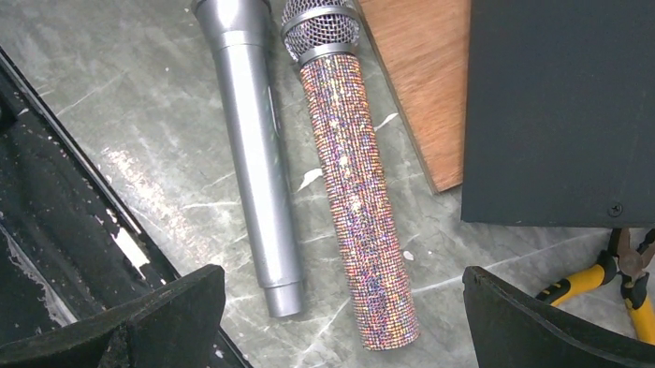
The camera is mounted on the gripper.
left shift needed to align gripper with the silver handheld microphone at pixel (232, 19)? yes
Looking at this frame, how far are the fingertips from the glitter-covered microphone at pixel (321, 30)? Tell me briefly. 16.3cm away.
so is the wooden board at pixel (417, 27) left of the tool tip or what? no
